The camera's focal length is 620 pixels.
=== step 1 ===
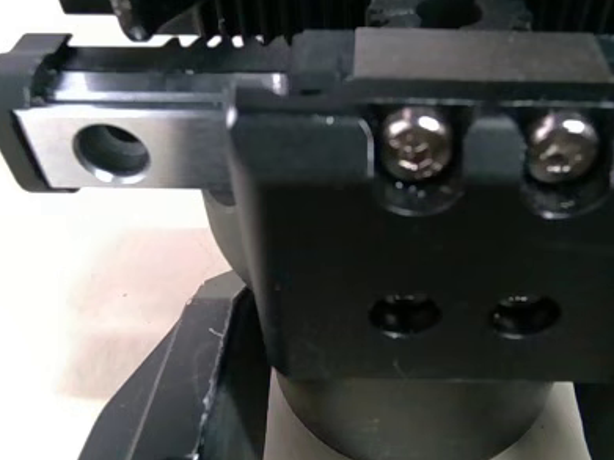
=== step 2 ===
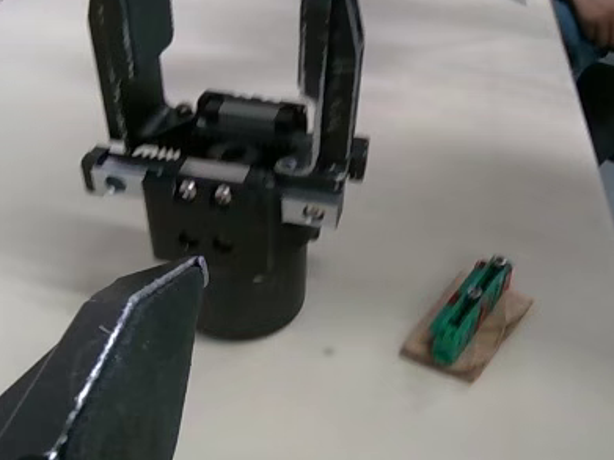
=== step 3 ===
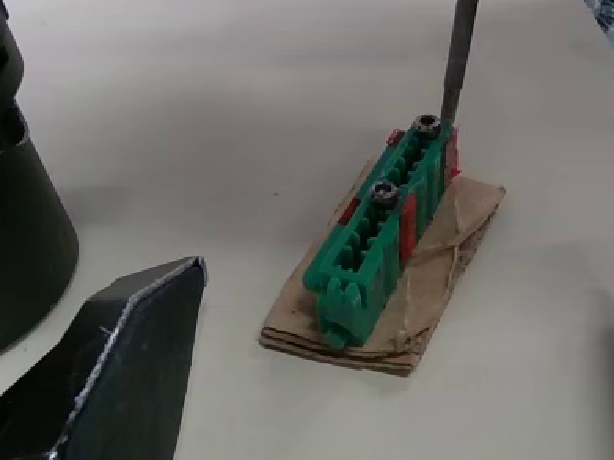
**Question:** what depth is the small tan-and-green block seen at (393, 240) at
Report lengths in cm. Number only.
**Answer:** 9.9

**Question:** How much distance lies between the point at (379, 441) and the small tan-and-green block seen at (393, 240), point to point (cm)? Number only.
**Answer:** 3.1

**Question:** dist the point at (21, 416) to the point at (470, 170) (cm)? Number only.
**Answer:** 10.0

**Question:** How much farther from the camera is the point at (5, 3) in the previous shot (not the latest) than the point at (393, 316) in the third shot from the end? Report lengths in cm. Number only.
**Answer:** 36.9

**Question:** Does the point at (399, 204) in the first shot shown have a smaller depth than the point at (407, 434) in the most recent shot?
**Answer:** Yes.

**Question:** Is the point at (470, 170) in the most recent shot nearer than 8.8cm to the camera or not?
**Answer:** No.

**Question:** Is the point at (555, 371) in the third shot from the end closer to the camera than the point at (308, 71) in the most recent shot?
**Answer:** Yes.

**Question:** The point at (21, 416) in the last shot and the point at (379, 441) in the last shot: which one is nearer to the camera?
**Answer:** point at (21, 416) in the last shot

